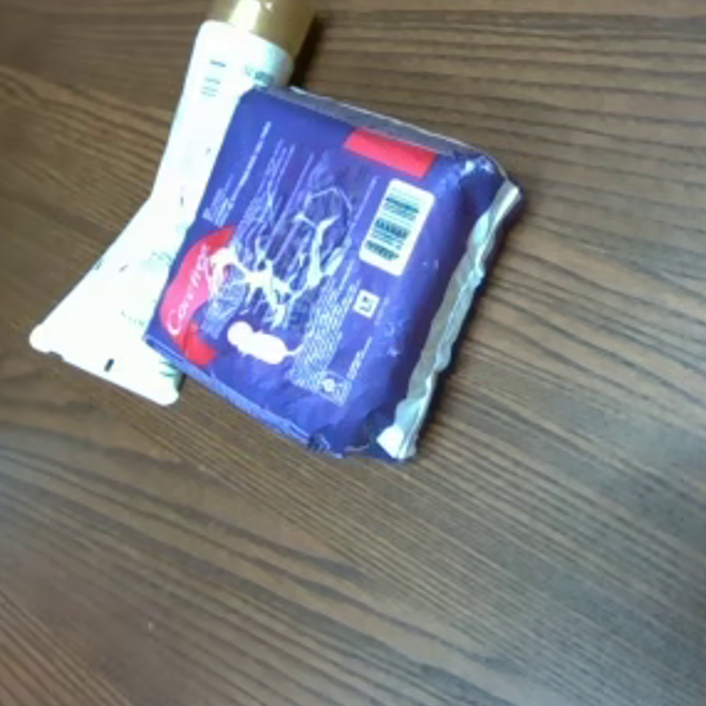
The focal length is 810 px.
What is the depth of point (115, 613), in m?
0.414
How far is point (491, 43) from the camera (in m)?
0.358
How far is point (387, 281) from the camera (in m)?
0.300
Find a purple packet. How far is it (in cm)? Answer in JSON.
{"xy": [343, 241], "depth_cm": 31.0}
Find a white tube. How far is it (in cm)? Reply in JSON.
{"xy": [87, 333], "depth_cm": 39.5}
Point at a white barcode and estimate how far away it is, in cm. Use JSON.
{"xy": [402, 209], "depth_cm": 30.0}
